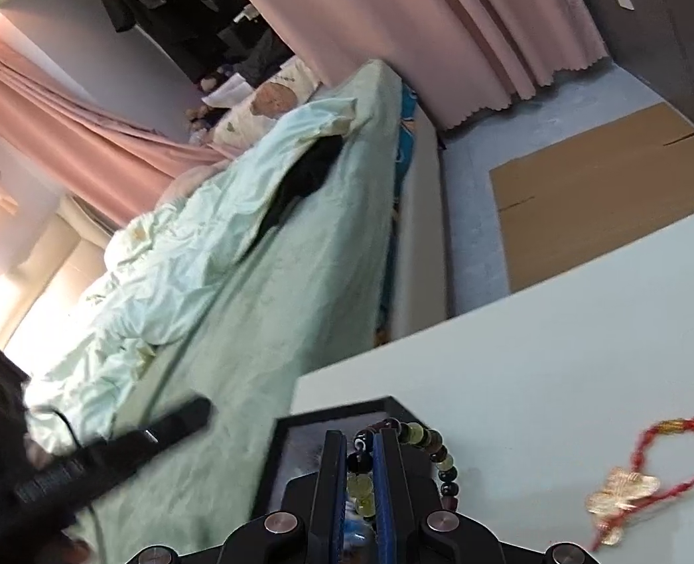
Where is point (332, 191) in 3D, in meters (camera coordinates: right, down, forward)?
(-0.026, -0.163, 0.724)

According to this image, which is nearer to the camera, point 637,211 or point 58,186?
point 637,211

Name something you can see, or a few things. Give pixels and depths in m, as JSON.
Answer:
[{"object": "table", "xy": [582, 361], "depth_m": 0.219}, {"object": "box", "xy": [297, 447], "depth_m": 0.283}, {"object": "gold butterfly", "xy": [623, 492], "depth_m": 0.151}]

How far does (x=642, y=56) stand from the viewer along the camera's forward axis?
884mm

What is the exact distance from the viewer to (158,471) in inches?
18.61

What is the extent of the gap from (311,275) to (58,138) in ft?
6.898

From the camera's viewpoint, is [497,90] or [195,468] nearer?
[195,468]

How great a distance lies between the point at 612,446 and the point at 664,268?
0.127m

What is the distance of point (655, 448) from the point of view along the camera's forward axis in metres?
0.154

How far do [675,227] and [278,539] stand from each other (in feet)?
0.999

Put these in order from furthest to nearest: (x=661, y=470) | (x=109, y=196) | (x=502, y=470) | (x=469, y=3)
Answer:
(x=109, y=196)
(x=469, y=3)
(x=502, y=470)
(x=661, y=470)

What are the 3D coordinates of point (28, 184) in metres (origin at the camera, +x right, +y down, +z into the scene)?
(-1.972, -0.691, 1.942)

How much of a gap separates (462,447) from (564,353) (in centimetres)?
9.0

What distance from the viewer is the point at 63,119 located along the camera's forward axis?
1.668 metres

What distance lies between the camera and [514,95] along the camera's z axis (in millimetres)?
1390

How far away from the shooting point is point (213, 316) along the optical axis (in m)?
0.699

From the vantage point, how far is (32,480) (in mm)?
112

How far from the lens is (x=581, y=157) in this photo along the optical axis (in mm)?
1007
